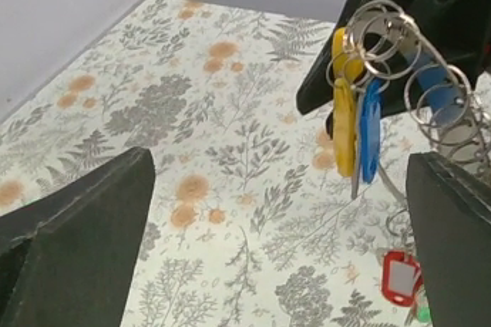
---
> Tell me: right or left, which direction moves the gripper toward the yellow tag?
right
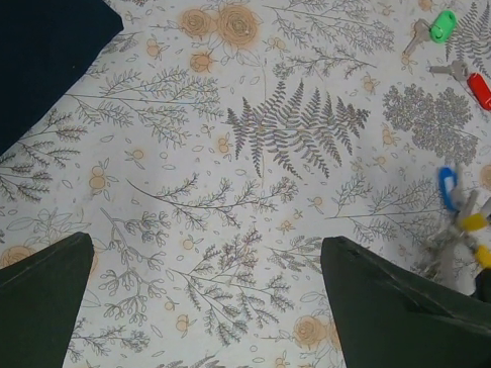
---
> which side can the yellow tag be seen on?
right
